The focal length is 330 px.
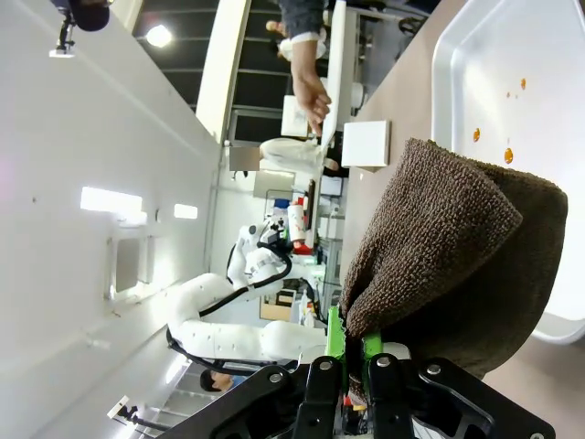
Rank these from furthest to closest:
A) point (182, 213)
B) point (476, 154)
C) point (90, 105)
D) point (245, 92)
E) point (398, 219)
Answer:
point (245, 92), point (182, 213), point (90, 105), point (476, 154), point (398, 219)

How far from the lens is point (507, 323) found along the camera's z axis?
0.116m

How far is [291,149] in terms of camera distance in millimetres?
2560

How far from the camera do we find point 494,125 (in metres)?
0.302

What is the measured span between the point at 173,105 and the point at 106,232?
1.875 metres

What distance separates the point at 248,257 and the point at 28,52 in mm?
1727

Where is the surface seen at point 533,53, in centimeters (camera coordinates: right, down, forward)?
(23.0, -16.5, 21.9)

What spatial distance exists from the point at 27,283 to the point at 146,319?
1.968 m

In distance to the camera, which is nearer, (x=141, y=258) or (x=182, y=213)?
(x=141, y=258)

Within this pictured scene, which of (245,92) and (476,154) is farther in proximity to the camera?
(245,92)

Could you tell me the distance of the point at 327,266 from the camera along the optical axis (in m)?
2.373

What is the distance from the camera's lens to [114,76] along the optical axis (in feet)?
7.488

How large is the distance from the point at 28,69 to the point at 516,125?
2162mm

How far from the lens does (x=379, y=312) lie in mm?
107

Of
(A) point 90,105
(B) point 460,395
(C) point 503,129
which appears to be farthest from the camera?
(A) point 90,105

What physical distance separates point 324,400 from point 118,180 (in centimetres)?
300.2

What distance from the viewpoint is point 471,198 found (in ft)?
0.283

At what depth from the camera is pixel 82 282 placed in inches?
86.45

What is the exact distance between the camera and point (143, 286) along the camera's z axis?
10.910 feet

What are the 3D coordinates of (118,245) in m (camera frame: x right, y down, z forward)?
(-1.515, 0.145, 2.734)

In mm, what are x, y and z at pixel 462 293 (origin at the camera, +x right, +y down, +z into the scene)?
(66, 24, 114)

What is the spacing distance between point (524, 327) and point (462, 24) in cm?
39.4

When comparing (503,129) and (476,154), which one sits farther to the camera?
(476,154)
